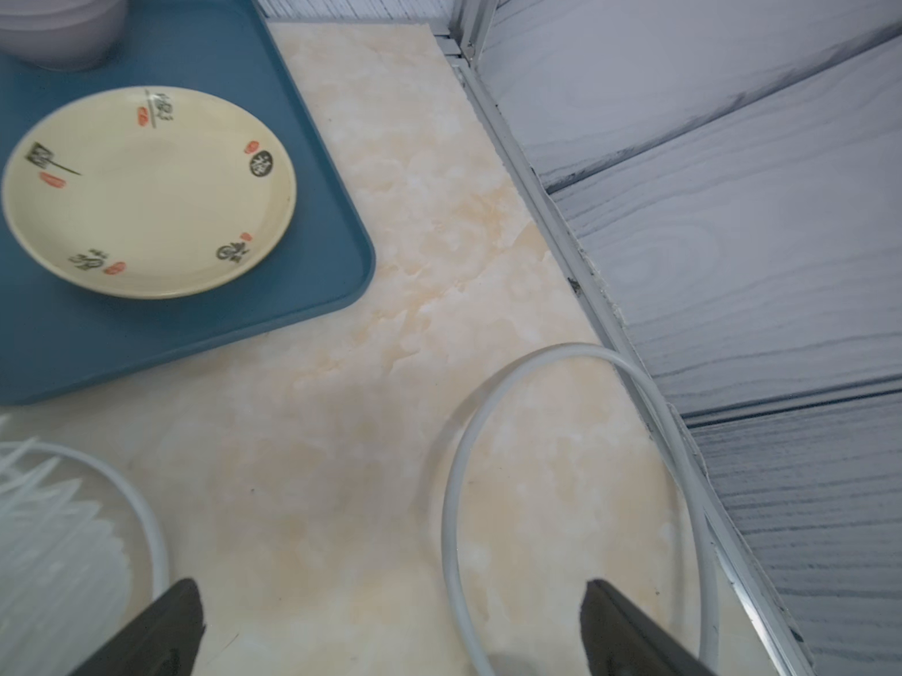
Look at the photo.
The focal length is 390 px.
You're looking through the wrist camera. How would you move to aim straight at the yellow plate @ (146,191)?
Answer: Left: 14 cm, then up: 7 cm.
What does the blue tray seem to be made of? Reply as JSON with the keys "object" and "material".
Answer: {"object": "blue tray", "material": "plastic"}
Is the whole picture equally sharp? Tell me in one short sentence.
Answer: No, the gripper tips and the whitish ribbed thing at the lower left look blurry, while much of the rest is clearer.
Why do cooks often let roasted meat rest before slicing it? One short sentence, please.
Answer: Resting helps the meat hold on to more of its juices when it is cut.
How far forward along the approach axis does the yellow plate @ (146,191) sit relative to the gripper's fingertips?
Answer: 17 cm.
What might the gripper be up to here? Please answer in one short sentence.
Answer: It may be handling or sorting dishes, though nothing is clearly being held yet.
